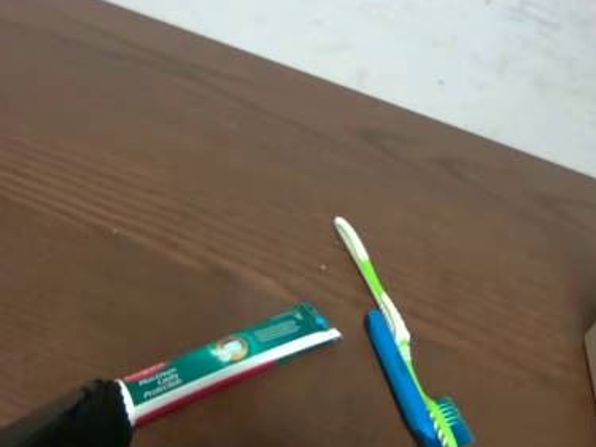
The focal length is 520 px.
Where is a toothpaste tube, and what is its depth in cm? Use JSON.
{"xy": [177, 380], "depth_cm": 23.6}
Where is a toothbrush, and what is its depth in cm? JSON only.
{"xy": [448, 425], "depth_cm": 27.2}
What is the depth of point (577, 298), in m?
0.418
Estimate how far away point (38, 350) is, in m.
0.248
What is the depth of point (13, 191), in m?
0.322
